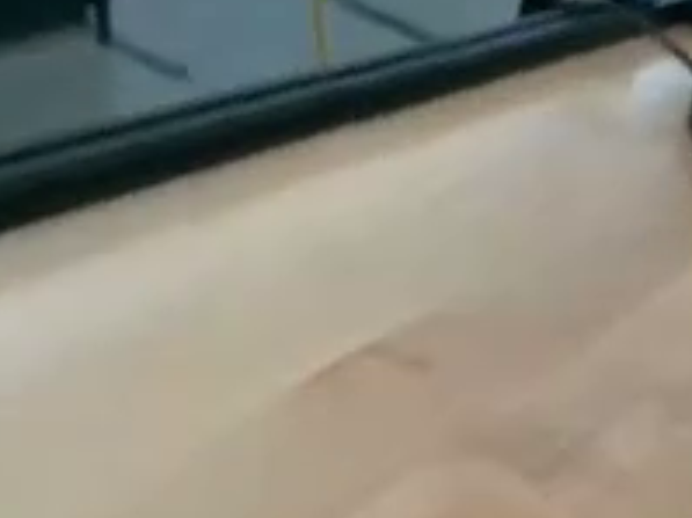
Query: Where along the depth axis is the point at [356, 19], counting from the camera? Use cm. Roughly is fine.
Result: Depth: 312 centimetres.
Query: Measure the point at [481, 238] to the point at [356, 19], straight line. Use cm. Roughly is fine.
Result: Roughly 275 centimetres in a straight line.
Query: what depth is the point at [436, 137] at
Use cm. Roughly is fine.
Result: Its depth is about 52 centimetres.
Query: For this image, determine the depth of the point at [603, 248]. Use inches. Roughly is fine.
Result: Roughly 18 inches.
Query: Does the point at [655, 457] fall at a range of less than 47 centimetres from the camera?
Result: Yes.
